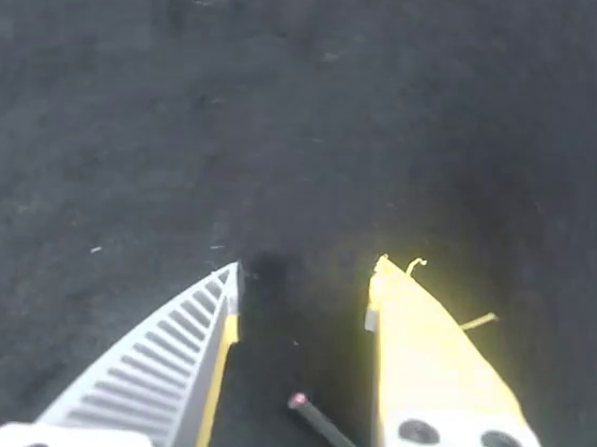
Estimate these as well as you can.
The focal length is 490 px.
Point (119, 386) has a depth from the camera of 85 mm.
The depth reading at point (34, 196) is 125 mm.
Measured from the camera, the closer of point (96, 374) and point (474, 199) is point (96, 374).
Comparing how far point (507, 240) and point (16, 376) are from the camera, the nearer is point (16, 376).
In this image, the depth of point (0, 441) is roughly 69 mm.
